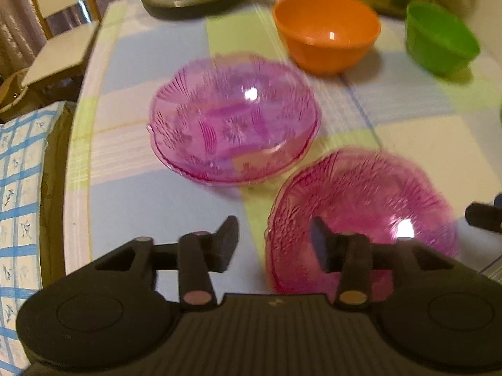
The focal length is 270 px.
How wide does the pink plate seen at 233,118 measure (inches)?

6.9 in.

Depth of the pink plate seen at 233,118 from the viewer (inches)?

12.2 in.

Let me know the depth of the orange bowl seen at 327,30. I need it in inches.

14.8 in.

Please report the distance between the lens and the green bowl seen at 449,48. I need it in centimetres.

30.5 cm.

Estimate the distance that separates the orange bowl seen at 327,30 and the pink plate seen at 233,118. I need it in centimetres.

21.1 cm.

